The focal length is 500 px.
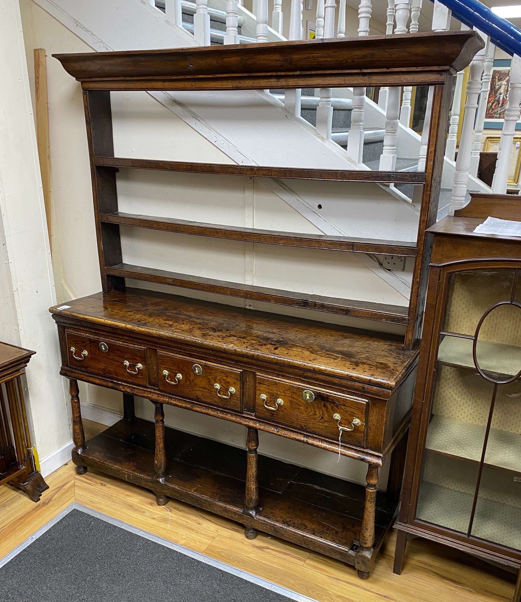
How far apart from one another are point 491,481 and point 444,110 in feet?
4.24

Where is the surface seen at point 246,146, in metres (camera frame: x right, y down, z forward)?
(-0.06, -0.67, 2.14)

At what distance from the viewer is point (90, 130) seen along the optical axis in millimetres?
2320

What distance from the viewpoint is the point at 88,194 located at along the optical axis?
260 centimetres

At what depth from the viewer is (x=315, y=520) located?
2055 millimetres

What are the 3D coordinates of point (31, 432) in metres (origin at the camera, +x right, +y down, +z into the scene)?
(-1.12, 0.64, 2.43)

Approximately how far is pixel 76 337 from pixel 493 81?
22.9 feet

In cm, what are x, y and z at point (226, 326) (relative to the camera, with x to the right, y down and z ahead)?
(-14, 11, 210)

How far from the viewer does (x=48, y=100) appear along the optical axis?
2.57 metres

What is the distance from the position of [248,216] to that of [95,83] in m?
0.88

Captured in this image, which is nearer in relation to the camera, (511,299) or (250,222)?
(511,299)

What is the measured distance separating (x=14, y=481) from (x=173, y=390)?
996mm

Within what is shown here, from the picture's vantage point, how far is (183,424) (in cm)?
272

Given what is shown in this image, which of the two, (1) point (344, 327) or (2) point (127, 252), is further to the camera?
(2) point (127, 252)

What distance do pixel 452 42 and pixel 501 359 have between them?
1.01 metres

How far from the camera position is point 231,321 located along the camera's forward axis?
2156 mm

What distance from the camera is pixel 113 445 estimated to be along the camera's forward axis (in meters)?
2.55

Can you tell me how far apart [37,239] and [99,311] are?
456mm

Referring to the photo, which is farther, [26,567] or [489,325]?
[26,567]

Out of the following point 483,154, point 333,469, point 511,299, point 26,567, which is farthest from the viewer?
point 483,154

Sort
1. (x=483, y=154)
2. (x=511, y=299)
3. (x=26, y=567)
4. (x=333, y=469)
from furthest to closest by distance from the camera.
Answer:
(x=483, y=154) → (x=333, y=469) → (x=26, y=567) → (x=511, y=299)

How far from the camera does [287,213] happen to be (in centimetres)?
216

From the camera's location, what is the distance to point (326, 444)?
5.94ft
